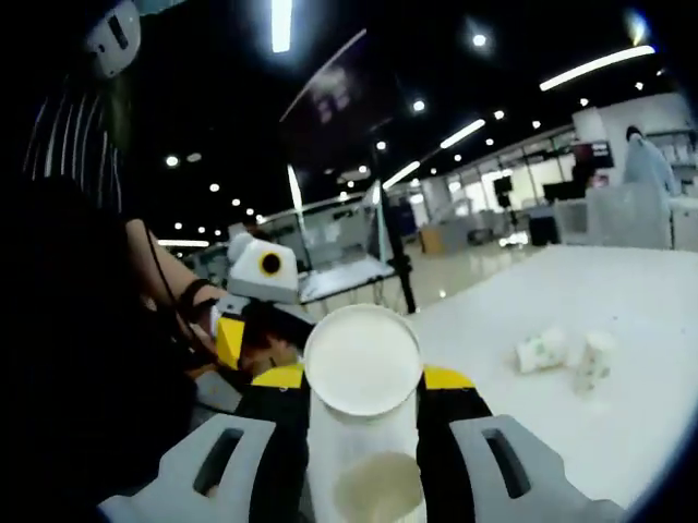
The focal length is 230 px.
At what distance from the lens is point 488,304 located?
0.561 metres

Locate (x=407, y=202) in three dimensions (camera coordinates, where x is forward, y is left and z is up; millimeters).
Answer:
(5239, -1086, 1480)

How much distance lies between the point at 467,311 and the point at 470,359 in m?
0.222

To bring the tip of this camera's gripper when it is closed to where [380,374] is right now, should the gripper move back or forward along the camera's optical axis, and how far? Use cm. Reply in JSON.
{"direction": "back", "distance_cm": 3.8}

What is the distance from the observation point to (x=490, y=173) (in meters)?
4.411

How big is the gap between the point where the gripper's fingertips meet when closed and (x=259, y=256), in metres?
0.169

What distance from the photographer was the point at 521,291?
554mm

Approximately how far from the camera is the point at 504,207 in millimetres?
3935

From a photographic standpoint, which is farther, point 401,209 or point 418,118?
point 401,209

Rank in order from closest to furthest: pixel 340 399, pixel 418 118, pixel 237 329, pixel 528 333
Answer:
pixel 340 399
pixel 237 329
pixel 528 333
pixel 418 118

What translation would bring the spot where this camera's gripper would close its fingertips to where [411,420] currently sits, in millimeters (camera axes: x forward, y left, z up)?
(144, -61, -167)

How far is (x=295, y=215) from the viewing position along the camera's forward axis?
220.98 inches

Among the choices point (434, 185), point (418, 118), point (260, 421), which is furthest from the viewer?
point (434, 185)

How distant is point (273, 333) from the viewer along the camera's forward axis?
0.772 feet

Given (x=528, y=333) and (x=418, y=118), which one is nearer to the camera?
(x=528, y=333)

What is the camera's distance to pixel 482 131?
4187 millimetres

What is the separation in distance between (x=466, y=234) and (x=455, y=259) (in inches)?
27.52

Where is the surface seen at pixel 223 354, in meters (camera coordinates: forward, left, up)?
(0.168, 0.123, -0.080)

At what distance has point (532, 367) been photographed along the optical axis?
249 millimetres

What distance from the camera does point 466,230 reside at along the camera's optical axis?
4.661 meters

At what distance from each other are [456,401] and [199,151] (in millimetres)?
4073

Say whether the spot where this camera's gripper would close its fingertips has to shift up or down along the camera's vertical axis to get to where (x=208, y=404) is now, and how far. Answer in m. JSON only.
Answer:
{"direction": "down", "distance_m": 0.121}

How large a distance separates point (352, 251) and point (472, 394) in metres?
5.864

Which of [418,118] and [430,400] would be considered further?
[418,118]

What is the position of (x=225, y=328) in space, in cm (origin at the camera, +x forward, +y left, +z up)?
(17.2, 11.9, -5.6)

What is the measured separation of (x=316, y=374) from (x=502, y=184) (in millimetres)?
4888

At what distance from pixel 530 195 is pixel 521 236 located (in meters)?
1.045
